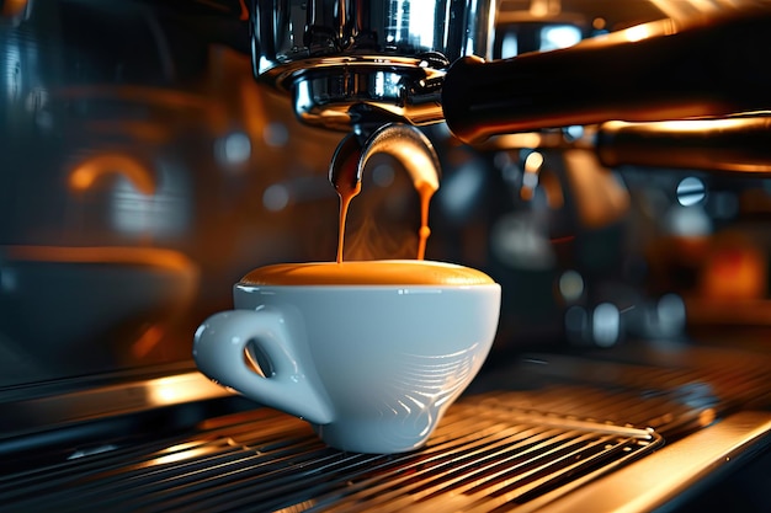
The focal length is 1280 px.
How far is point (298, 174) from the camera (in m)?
0.447
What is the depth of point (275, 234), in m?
0.439
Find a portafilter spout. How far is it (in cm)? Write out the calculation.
Position in the image: (402, 153)
Edge pixels: (330, 165), (439, 172)
Span in pixels = √((439 - 330)² + (172 - 165)²) = 109 px
Physical span ≈ 3.3 cm
Depth = focal length · physical span / span in pixels = 1280 · 3.3 / 109 = 38.8 cm
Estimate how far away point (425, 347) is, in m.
0.339
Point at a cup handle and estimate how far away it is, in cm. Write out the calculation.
Position in the image: (277, 349)
Edge pixels: (205, 321), (331, 413)
Span in pixels = √((331 - 205)² + (413 - 321)²) = 156 px
Physical span ≈ 4.1 cm
Depth = focal length · physical span / span in pixels = 1280 · 4.1 / 156 = 33.6 cm
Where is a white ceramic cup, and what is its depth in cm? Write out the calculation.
Position in the image: (354, 356)
Edge pixels: (193, 353), (487, 353)
Span in pixels = 487 - 193 = 294 px
Physical span ≈ 7.7 cm
Depth = focal length · physical span / span in pixels = 1280 · 7.7 / 294 = 33.5 cm
